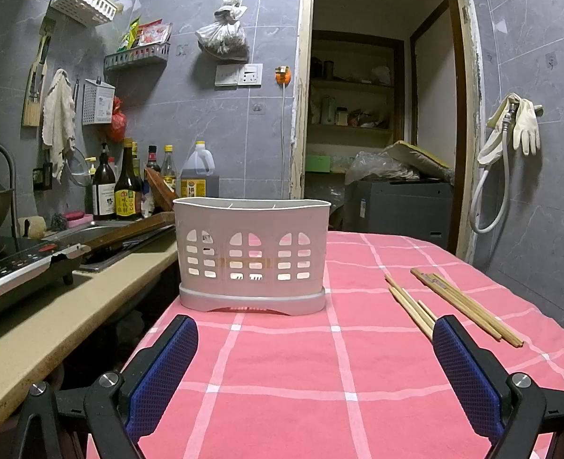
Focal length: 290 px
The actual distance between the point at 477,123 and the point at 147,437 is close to 129 centimeters.
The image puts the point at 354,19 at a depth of 186 centimeters.
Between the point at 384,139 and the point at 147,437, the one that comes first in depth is the point at 147,437.
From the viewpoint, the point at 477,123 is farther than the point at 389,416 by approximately 74 centimeters.
